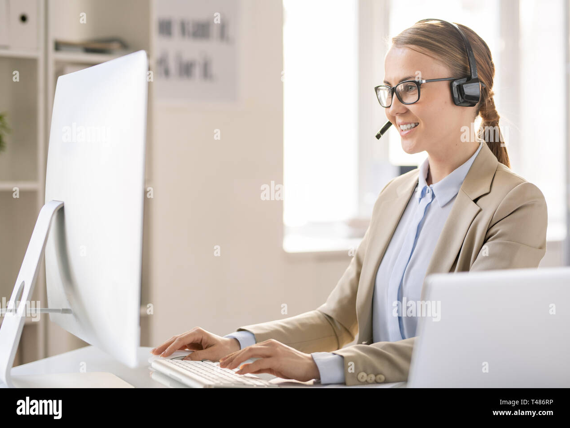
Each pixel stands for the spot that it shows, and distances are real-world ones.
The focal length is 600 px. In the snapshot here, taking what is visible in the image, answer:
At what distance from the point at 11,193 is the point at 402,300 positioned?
1791mm

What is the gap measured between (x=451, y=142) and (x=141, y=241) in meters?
0.88

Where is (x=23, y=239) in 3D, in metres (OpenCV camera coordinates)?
(-1.07, 0.10, 2.46)

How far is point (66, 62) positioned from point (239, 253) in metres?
1.17

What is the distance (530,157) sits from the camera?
3.86 meters

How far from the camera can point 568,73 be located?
312 centimetres

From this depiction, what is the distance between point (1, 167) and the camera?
2480mm

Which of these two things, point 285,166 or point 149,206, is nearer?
point 149,206

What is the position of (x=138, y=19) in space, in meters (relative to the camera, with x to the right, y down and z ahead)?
(-0.62, -0.82, 2.55)

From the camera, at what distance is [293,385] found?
1.03 meters

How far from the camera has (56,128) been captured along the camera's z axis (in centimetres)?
110

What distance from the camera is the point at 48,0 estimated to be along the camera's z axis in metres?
2.35

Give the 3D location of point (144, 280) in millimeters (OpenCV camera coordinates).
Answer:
(-602, 283, 2584)

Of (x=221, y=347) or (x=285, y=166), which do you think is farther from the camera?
(x=285, y=166)

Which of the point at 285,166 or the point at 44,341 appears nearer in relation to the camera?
the point at 44,341

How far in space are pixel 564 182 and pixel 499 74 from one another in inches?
36.8

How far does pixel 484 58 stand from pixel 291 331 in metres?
0.81

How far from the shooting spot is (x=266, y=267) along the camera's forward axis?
9.93 feet

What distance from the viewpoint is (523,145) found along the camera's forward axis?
385 centimetres

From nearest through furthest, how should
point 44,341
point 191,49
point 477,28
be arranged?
point 44,341, point 191,49, point 477,28

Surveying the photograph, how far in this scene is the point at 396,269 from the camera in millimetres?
1415

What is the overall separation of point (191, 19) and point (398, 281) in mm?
1933

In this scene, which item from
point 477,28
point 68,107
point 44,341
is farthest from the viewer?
point 477,28
